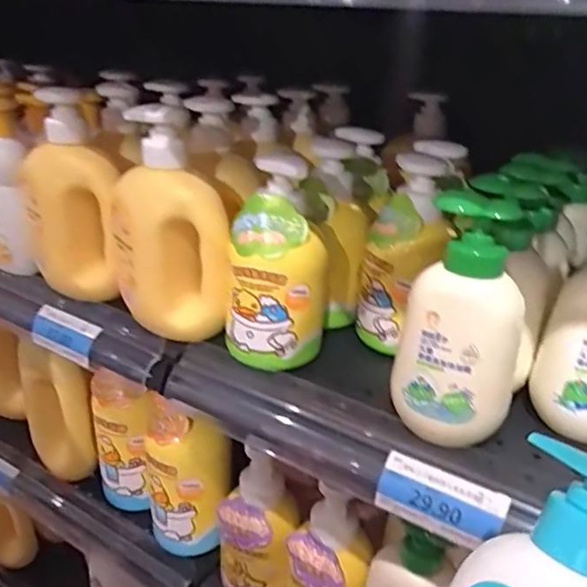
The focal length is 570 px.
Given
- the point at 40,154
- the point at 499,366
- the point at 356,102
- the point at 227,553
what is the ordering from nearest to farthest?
the point at 499,366
the point at 40,154
the point at 227,553
the point at 356,102

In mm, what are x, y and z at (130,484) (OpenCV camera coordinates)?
(-197, 231, 682)

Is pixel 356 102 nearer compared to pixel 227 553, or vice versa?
pixel 227 553

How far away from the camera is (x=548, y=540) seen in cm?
20.8

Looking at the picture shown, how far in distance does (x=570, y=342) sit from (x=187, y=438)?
14.99 inches

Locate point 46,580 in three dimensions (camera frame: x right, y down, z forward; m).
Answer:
(-0.436, 0.508, 0.998)

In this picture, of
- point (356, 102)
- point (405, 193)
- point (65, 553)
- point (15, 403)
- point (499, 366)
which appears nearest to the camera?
point (499, 366)

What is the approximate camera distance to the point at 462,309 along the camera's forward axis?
1.123 feet

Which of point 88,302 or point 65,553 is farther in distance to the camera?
point 65,553

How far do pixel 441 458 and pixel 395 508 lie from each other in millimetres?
45

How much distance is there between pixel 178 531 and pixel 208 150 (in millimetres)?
410

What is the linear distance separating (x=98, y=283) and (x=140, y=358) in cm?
9.7

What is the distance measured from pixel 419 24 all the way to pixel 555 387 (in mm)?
412

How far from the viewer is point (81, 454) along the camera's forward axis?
2.359ft

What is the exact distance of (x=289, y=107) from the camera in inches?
24.39

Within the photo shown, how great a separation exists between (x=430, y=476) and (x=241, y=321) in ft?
0.597

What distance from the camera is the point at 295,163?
1.324ft

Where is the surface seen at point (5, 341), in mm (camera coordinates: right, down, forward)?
(-394, 66, 785)

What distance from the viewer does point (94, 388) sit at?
0.654 meters

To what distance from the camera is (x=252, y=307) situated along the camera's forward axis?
1.427 feet

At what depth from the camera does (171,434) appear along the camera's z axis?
0.587m

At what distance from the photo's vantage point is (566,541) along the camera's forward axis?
0.206 metres

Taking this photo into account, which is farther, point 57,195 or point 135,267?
point 57,195
